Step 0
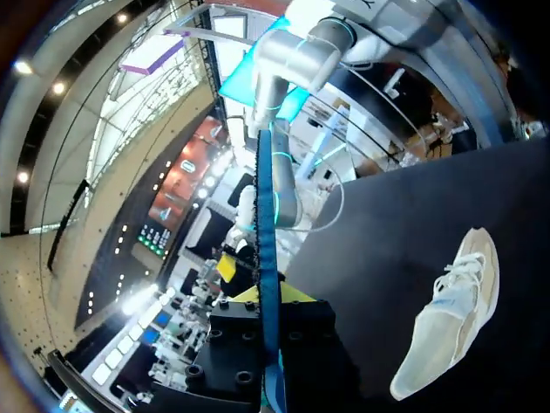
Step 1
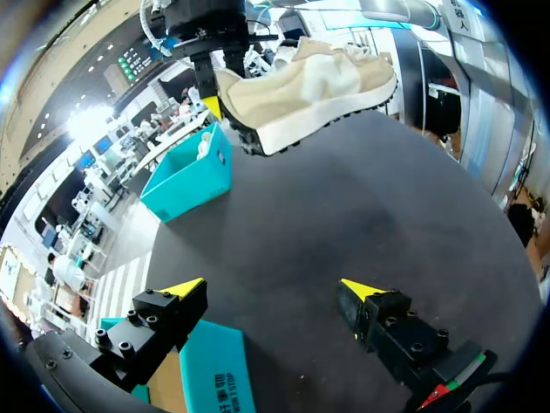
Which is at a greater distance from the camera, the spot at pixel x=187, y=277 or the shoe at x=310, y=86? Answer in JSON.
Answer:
{"estimate": "spot at pixel x=187, y=277"}
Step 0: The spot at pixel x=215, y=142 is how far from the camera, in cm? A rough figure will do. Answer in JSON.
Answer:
{"estimate_cm": 610}
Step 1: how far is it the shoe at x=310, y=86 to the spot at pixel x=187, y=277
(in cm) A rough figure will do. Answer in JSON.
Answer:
{"estimate_cm": 45}
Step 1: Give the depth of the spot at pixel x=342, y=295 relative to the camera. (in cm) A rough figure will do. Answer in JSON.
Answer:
{"estimate_cm": 10}
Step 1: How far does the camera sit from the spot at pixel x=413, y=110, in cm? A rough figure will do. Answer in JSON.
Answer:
{"estimate_cm": 148}
